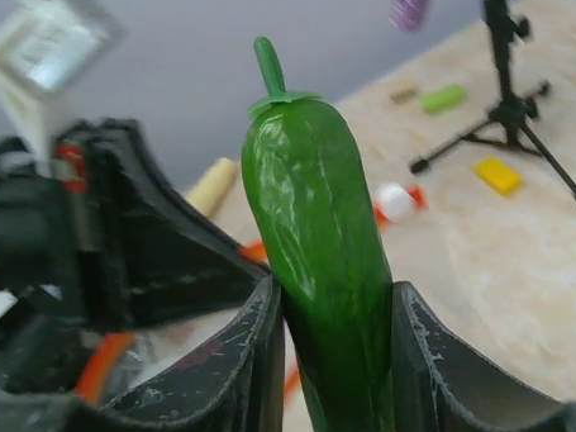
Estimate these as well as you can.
[request] Depth of pixel (513,142) from the viewer?
[reply] 55.7 centimeters.
[request] Depth of pixel (66,67) from the viewer?
[reply] 23.7 centimeters.
[request] Depth of pixel (87,81) from the viewer?
[reply] 69.5 centimeters.
[request] Depth of pixel (369,302) from the viewer?
[reply] 13.2 centimeters.
[request] Depth of pixel (510,380) from the viewer?
[reply] 8.0 centimeters.
[request] Depth of pixel (325,427) from the viewer?
[reply] 13.7 centimeters.
[request] How far is pixel (87,81) from pixel (325,427)?
[reply] My estimate is 64.7 centimeters.
